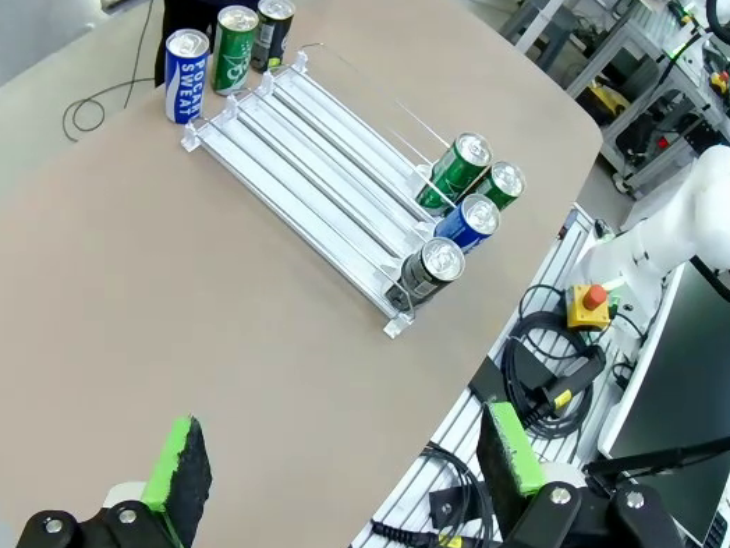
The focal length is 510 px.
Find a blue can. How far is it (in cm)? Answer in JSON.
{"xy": [474, 219], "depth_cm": 54.3}
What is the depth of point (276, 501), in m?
0.53
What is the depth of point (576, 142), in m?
0.87
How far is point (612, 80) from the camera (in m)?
2.37
